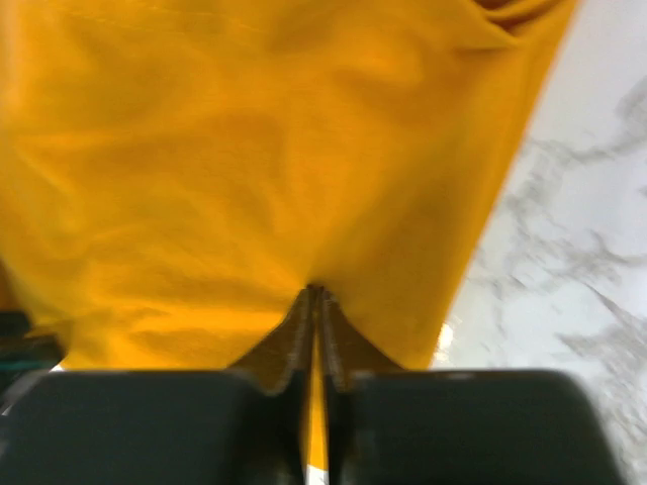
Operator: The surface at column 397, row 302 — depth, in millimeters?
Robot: 141 millimetres.
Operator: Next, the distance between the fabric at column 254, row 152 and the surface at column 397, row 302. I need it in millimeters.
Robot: 73 millimetres.
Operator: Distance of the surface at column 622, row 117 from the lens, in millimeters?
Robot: 117 millimetres.
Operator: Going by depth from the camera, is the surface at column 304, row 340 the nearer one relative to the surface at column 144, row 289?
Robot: Yep.
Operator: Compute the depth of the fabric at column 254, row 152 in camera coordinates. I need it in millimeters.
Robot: 136 millimetres.
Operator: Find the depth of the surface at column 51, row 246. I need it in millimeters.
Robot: 154 millimetres.
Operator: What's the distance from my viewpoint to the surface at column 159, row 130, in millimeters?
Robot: 139 millimetres.
